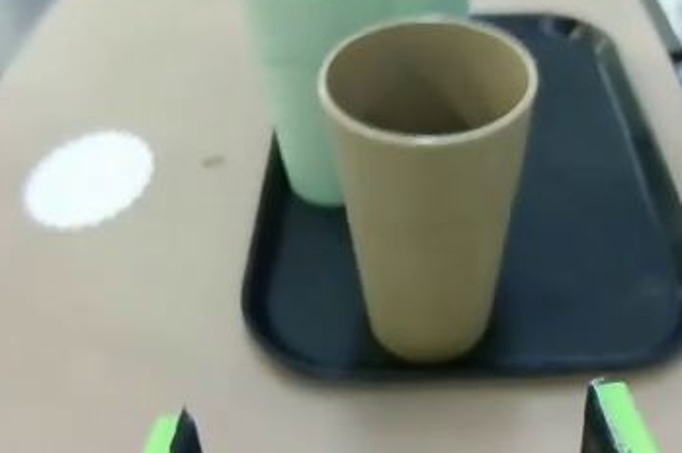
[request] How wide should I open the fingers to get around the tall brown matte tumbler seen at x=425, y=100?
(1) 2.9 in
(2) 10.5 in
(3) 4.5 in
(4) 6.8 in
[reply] (1) 2.9 in
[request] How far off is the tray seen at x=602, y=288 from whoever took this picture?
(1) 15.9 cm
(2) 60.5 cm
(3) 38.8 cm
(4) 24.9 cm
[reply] (3) 38.8 cm
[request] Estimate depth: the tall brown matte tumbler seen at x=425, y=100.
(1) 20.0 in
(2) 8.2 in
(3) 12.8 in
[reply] (3) 12.8 in
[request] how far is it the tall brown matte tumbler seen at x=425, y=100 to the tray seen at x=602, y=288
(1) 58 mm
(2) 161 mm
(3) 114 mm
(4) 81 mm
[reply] (2) 161 mm
